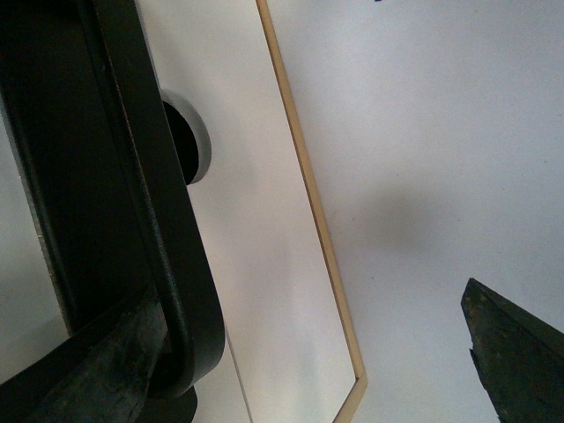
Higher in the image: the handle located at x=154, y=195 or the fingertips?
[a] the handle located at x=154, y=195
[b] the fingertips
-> a
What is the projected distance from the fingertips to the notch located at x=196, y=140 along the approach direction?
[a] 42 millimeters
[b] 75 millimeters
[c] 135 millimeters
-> b
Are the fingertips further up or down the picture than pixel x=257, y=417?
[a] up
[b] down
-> a
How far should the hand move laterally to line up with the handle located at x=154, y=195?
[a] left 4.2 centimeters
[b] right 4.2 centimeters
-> a
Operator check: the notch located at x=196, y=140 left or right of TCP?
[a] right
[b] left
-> b
